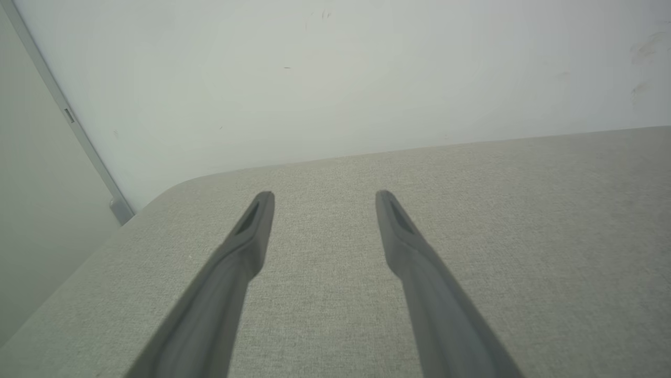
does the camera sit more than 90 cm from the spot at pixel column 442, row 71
No
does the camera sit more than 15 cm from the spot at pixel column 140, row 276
Yes
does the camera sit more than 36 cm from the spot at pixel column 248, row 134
Yes
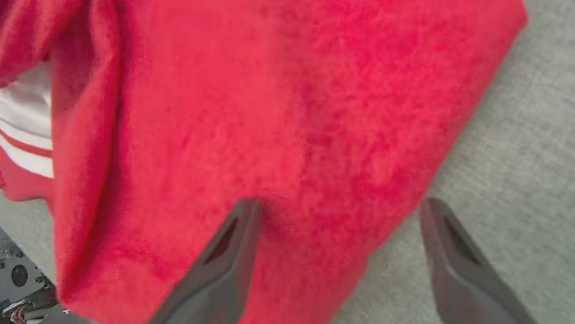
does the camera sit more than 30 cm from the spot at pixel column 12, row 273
Yes
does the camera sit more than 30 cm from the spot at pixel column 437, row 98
No
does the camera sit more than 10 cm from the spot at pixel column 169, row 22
Yes
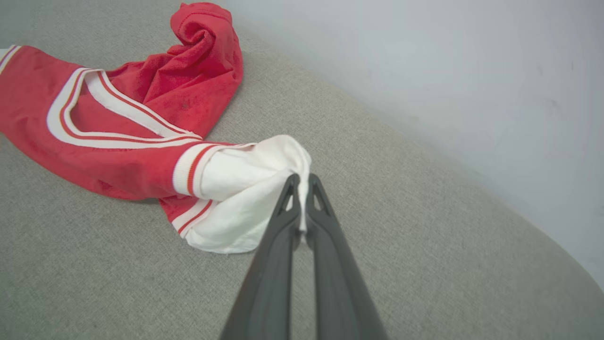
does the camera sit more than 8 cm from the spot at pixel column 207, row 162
Yes
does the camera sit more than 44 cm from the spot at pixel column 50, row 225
No
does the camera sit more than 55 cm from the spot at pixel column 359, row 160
No
